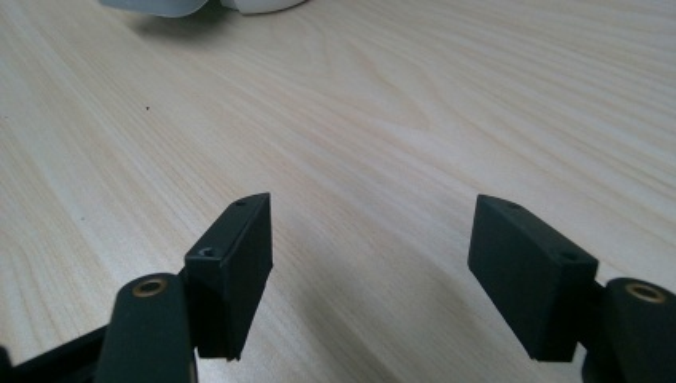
Q: how far away is the surface at (193, 193) from the camera in this shot
Answer in cm. No need to be exact.
A: 14 centimetres
Q: How far away from the viewer does the surface at (459, 265) sit in cm? No need to be exact.
A: 12 centimetres
Q: I'm trying to tell which is farther from the camera, the surface at (424, 171) or the surface at (177, 122).
A: the surface at (177, 122)
Q: What's the depth of the surface at (58, 246) in this frame in cm? No need to be exact.
A: 14 centimetres
Q: please estimate depth for the surface at (380, 18)
Answer in cm. No need to be exact.
A: 19 centimetres
Q: depth from camera for the surface at (102, 138)
Answer in cm. No need to be exact.
A: 17 centimetres
Q: How far off is the surface at (459, 265) from the surface at (177, 122) in cm? No need to be exact.
A: 14 centimetres
